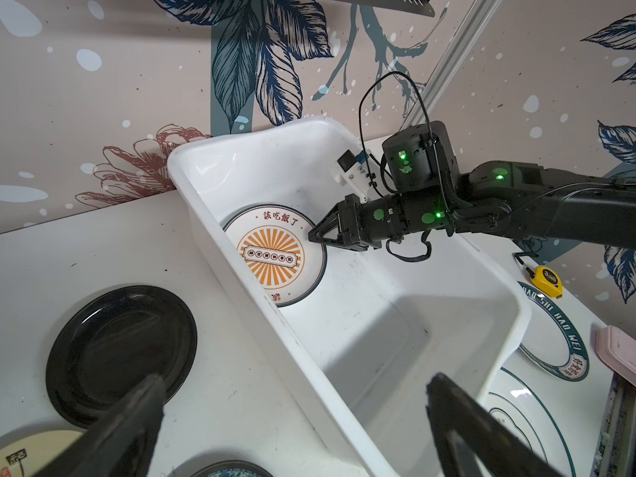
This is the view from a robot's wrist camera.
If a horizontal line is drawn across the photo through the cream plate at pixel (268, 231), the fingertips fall below it.
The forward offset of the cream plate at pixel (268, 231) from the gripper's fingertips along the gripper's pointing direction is 35.9 centimetres.
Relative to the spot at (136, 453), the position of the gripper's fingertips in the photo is higher.
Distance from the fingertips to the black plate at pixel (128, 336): 31.9 centimetres.
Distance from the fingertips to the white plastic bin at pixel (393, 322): 39.9 centimetres.
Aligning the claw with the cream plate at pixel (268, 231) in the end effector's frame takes 4.0 centimetres left and 12.0 centimetres down.
